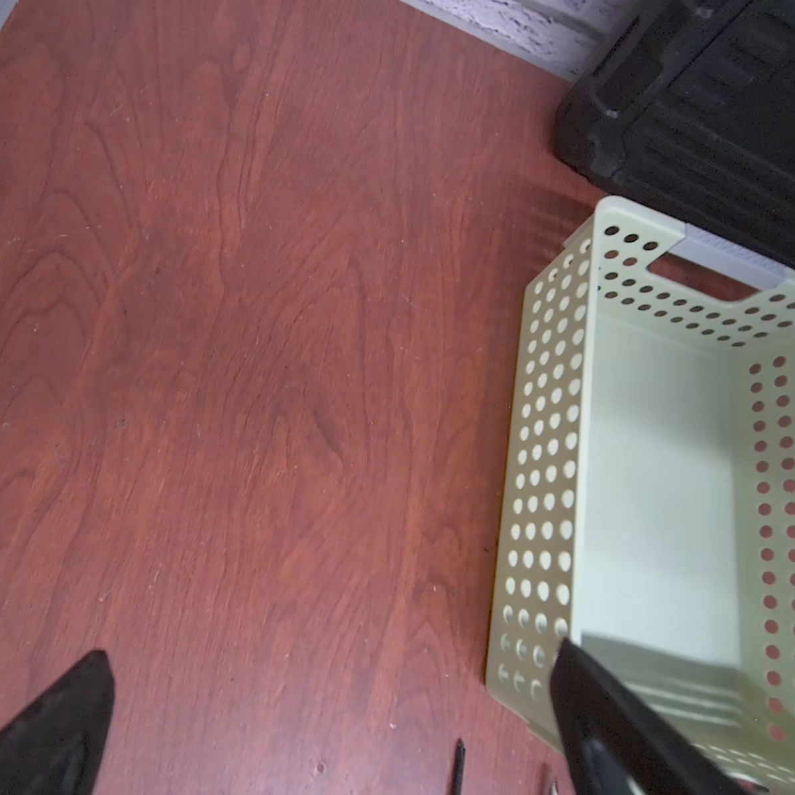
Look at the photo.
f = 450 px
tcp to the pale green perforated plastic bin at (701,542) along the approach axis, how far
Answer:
Approximately 18 centimeters.
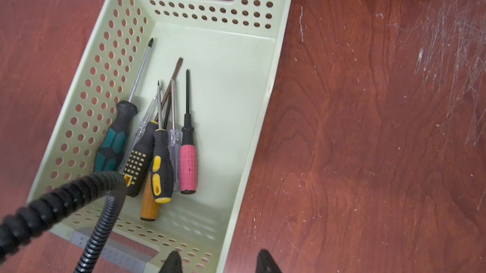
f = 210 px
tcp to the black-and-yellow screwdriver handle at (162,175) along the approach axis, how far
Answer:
Approximately 14 centimeters.
